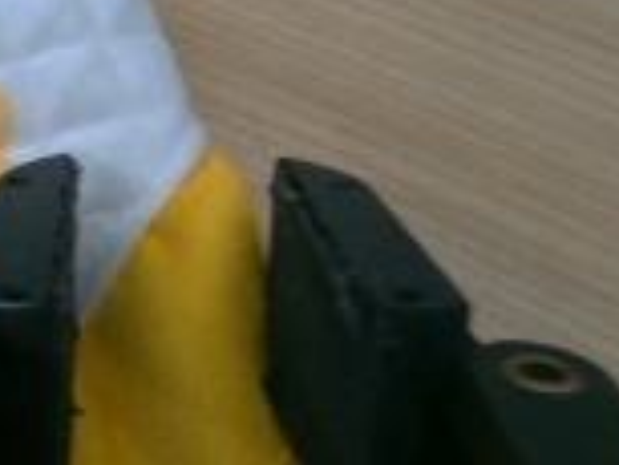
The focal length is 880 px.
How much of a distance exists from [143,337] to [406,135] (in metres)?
0.054

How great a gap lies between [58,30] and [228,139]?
1.20 inches

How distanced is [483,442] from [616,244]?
0.064 meters

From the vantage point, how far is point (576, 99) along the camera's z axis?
5.33 inches

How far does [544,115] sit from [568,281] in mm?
25

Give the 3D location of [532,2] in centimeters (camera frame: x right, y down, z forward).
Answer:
(3.3, -3.5, 14.4)

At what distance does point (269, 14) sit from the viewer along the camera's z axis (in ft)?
0.456

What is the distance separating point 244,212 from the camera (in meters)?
0.095

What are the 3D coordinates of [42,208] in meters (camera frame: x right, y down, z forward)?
(-0.024, -0.002, 0.078)

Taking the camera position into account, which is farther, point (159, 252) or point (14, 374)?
point (159, 252)

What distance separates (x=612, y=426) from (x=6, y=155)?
69 mm

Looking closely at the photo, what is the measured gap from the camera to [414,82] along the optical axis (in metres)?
0.135

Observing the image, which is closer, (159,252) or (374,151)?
(159,252)

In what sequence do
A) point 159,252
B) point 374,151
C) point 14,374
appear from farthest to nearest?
point 374,151 > point 159,252 > point 14,374

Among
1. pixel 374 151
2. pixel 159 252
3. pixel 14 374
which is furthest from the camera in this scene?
pixel 374 151

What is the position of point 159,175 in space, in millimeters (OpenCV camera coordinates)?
(-17, -6, 97)

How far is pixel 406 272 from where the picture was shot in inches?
3.01

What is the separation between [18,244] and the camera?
7.3 centimetres

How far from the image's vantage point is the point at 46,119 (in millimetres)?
105

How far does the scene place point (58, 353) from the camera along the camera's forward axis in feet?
0.225

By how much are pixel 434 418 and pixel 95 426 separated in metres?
0.040

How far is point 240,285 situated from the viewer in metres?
0.091

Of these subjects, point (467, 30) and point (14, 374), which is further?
point (467, 30)
